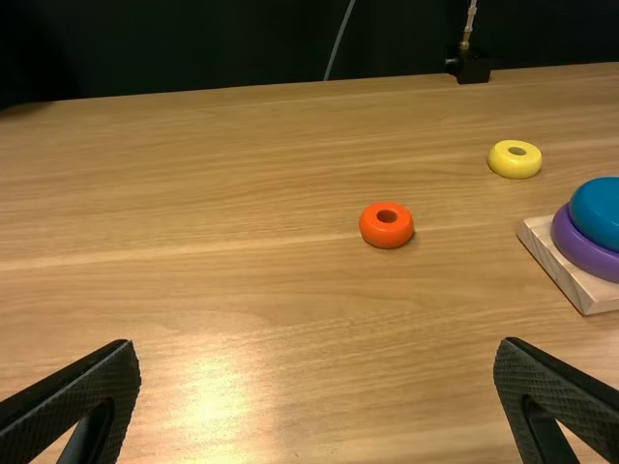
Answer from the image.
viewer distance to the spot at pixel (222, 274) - 29.0cm
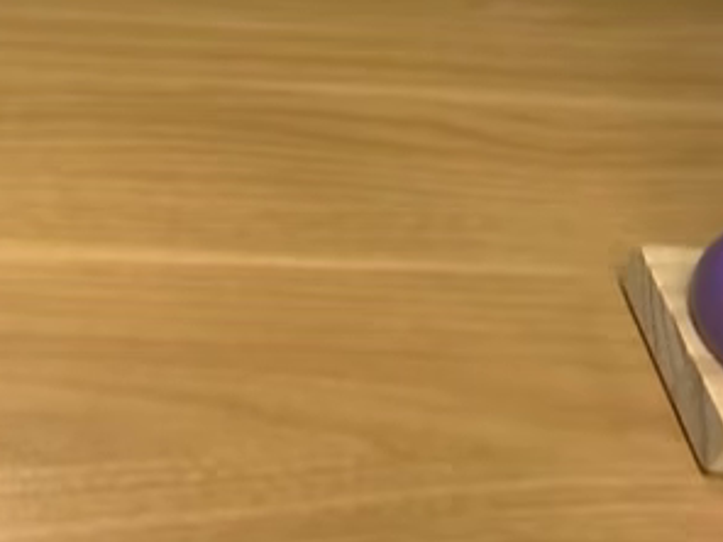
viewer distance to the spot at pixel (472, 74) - 43.8cm
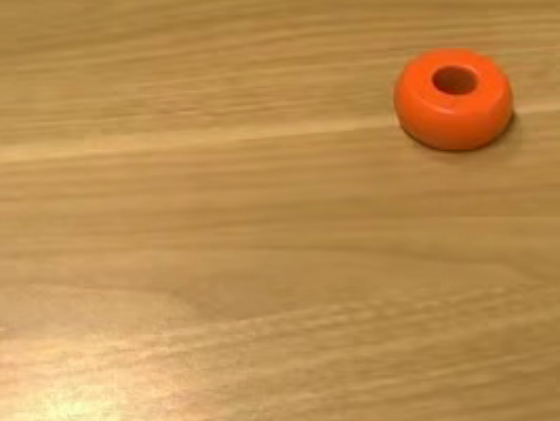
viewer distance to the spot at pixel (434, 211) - 28.3cm
